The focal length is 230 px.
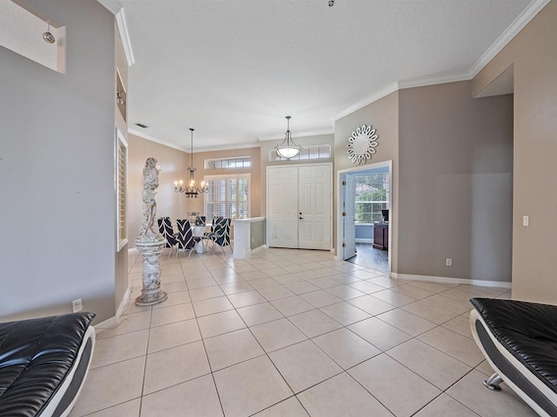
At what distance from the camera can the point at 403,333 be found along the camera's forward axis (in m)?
2.24

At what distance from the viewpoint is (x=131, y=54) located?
2.94 metres

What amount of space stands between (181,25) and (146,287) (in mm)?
3089

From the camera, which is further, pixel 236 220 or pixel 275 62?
pixel 236 220

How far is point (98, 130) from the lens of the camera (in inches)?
86.9

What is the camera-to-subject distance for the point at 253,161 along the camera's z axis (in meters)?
7.28

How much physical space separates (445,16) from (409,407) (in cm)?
351

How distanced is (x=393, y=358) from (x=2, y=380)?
239 cm

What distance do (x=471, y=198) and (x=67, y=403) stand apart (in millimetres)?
4721

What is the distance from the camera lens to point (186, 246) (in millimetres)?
5490

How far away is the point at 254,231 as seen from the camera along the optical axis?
238 inches

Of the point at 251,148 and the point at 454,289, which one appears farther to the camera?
the point at 251,148

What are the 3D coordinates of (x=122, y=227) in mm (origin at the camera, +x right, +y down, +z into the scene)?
(-1853, 222, 2750)

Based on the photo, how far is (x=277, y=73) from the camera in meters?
3.40

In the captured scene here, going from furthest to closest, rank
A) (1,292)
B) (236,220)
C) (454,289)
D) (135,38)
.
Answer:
(236,220)
(454,289)
(135,38)
(1,292)

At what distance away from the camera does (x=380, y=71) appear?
3395mm

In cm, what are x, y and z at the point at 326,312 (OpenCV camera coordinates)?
(56, 121, 267)

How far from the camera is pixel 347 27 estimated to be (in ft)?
8.36

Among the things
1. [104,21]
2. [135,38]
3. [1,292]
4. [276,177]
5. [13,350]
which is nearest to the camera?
[13,350]

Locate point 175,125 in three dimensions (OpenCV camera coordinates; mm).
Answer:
(-2493, -2017, 5594)

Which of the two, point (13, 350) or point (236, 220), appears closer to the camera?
point (13, 350)

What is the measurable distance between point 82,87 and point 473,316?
3715mm

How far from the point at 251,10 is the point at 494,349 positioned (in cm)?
340
